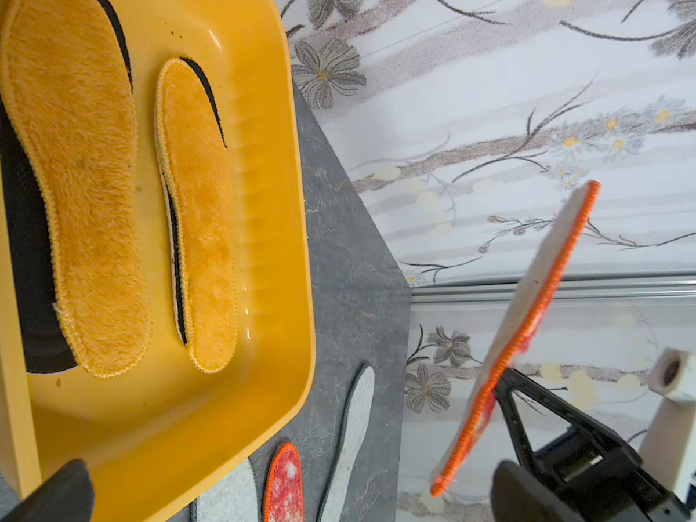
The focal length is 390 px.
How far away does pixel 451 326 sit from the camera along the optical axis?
0.98m

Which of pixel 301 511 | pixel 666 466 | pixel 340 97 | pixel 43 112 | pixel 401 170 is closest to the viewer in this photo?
pixel 43 112

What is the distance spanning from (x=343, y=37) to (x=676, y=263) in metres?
0.77

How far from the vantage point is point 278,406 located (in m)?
0.32

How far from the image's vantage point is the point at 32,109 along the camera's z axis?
0.18 metres

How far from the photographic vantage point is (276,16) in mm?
330

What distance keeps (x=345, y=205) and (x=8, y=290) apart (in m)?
0.52

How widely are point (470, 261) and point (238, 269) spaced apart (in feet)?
2.20

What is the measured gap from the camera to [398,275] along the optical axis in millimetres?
902

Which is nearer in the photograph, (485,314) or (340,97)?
(340,97)

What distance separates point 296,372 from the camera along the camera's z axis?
0.35m

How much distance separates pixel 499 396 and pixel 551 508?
0.723 feet

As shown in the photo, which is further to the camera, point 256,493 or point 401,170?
point 401,170

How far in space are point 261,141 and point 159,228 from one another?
0.12 metres

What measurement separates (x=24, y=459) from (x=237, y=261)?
233mm

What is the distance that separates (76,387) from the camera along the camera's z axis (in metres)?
0.22

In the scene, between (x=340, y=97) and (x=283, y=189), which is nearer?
(x=283, y=189)

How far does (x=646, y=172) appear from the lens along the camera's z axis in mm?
665

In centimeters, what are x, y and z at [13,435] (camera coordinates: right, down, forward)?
(-13.5, 6.6, 13.9)

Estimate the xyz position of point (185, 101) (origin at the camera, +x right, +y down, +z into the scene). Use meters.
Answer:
(-0.127, -0.117, 0.289)

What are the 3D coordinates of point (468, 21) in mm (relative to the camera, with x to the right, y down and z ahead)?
(139, -265, 484)

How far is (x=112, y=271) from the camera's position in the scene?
0.21m

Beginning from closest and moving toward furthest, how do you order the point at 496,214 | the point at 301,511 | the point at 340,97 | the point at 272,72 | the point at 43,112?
the point at 43,112, the point at 272,72, the point at 301,511, the point at 340,97, the point at 496,214
